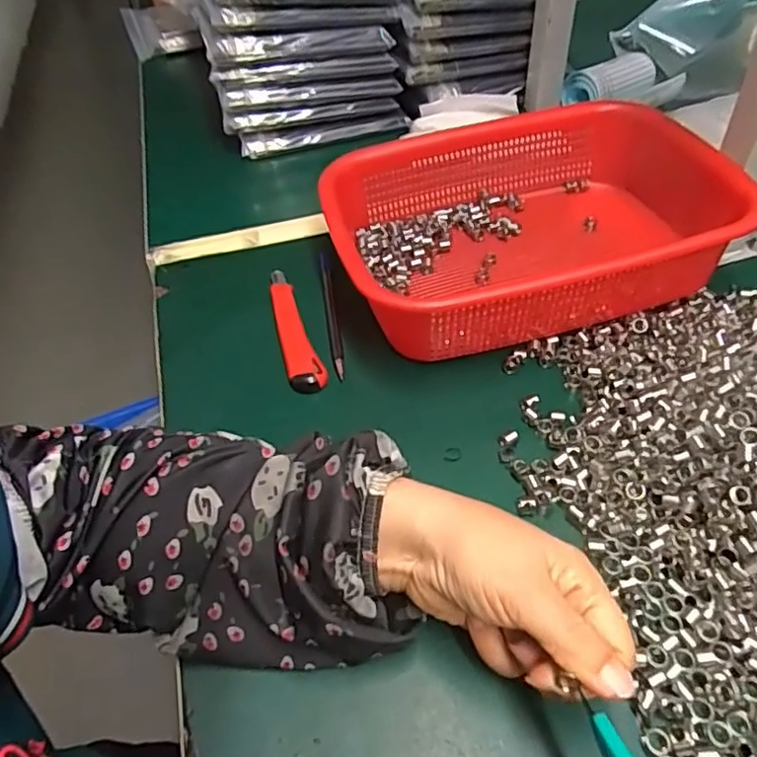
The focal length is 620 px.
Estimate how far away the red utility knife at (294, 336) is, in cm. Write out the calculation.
Edges: (272, 273), (320, 390)
Actual size across the line of sight ~ 9.3 cm
Size in the image = sqrt((320 - 272)**2 + (390 - 273)**2) = 126 px
Depth = focal length * actual size / size in the image = 620 * 9.3 / 126 = 45.8 cm
